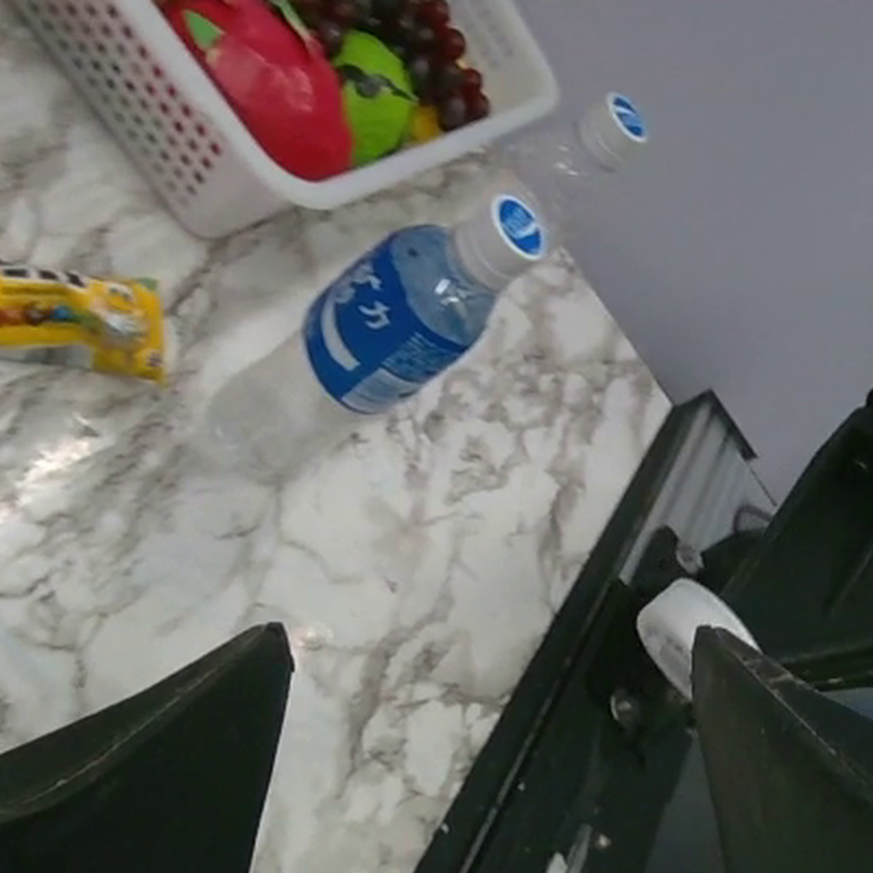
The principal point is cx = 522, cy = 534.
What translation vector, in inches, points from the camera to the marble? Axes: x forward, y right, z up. (14.5, -8.4, -0.3)
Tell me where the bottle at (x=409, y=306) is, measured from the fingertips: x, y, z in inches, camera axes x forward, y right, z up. (7.9, -1.6, 4.4)
